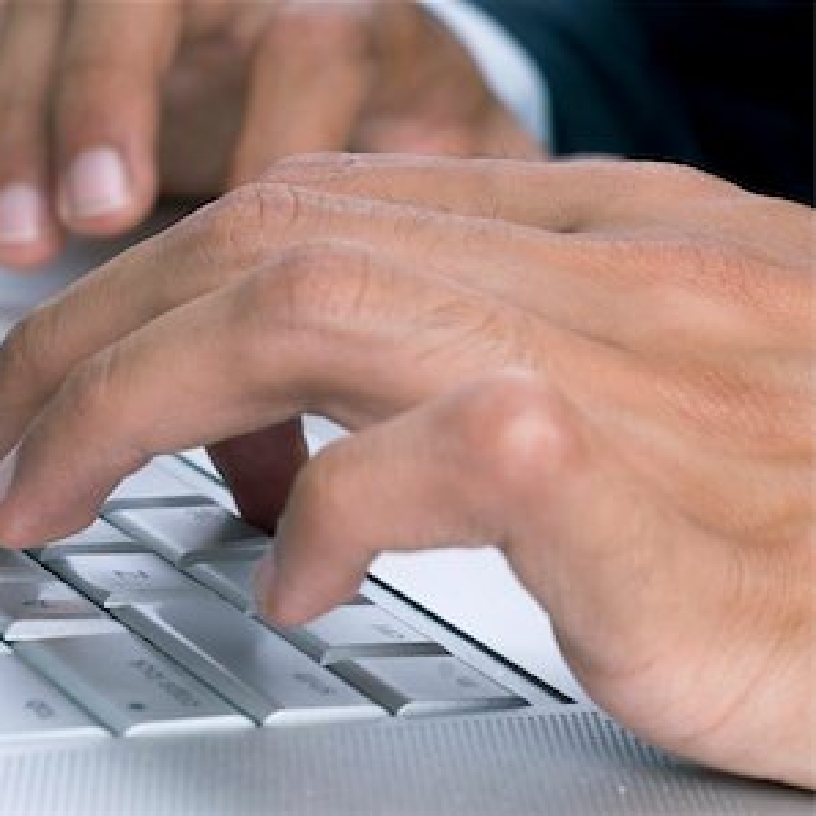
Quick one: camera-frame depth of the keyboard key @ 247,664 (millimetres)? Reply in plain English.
492mm, roughly.
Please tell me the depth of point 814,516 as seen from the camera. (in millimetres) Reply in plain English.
Its depth is about 488mm.
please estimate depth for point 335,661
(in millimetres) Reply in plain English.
498mm or so.
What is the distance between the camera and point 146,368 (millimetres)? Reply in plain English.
492mm.
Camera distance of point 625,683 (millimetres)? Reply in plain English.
It's about 462mm away.
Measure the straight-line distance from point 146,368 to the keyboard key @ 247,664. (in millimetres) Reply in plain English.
I get 42mm.
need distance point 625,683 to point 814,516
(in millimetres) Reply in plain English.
Estimated: 43mm.
